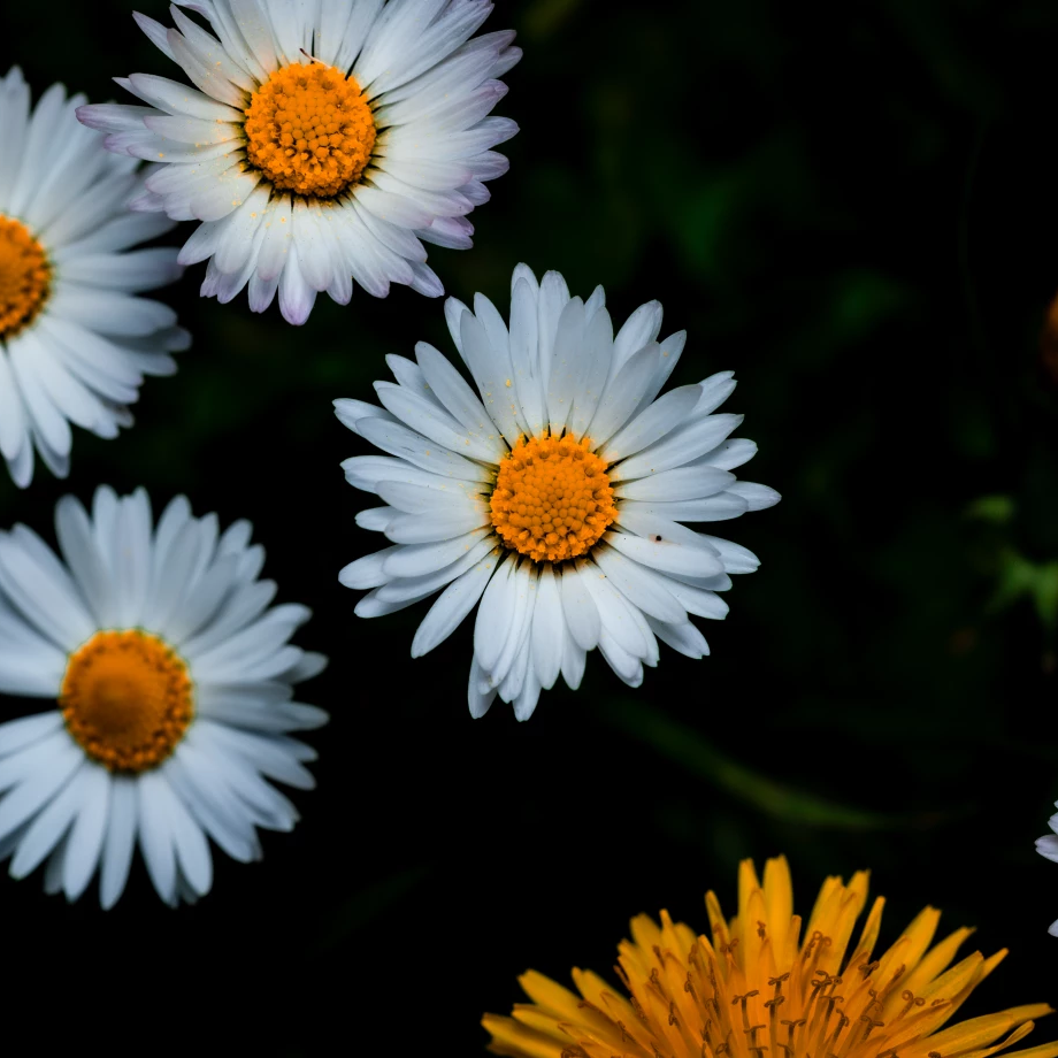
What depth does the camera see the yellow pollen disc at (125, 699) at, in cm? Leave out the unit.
12.6
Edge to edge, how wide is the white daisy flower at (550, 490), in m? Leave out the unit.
0.024
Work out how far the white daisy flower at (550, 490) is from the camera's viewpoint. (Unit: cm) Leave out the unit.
11.7
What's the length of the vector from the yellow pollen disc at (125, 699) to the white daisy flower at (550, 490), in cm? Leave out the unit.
2.9
